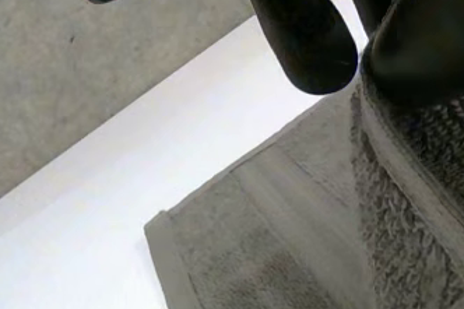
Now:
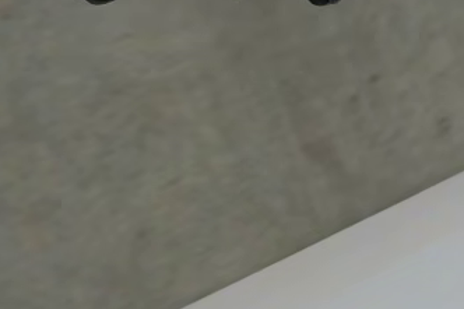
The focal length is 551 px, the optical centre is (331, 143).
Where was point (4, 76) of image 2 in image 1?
out of view
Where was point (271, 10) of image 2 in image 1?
out of view
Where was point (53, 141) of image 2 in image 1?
out of view
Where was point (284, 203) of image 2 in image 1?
out of view
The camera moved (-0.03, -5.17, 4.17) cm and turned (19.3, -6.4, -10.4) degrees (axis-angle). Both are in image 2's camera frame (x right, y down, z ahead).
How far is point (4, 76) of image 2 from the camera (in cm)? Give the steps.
In image 1: out of view, so can't triangulate
Estimated depth ≈ 58.4 cm
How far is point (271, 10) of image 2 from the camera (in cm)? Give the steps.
In image 1: out of view, so can't triangulate
Estimated depth ≈ 68.3 cm
